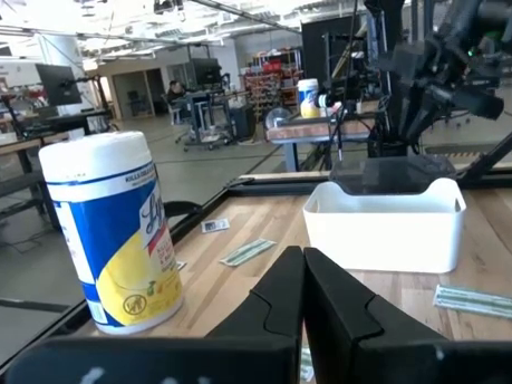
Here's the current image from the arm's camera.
how much do we translate the arm in the plane at right angles to the fingers to target the green-and-white strip packet at (454, 297)
[cm] Positive means right and up.
=> (18.0, -16.9)
remaining gripper advance to the green-and-white strip packet at (454, 297)? [cm]
=> 23.1
